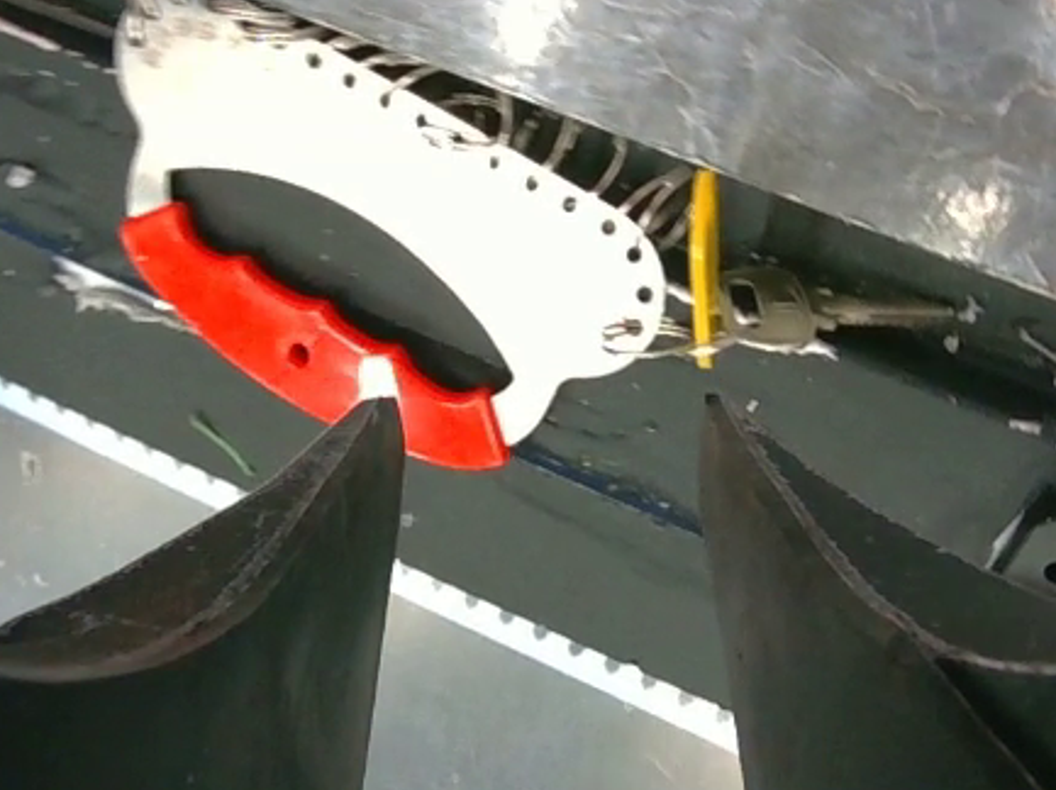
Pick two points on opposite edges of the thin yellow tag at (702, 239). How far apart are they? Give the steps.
Actual size: about 4.3 cm
Opposite edges: (701, 169), (705, 366)
Size in pixels = sqrt((705 - 701)^2 + (366 - 169)^2) = 197 px
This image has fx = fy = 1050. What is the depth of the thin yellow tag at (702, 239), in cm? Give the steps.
Distance = focal length * actual size / size in pixels = 1050 * 4.3 / 197 = 22.9 cm
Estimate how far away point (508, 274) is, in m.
0.249
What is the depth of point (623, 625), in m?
0.282
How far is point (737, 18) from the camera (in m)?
0.210
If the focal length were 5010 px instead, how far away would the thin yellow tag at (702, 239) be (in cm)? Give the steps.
Distance = focal length * actual size / size in pixels = 5010 * 4.3 / 197 = 109.4 cm
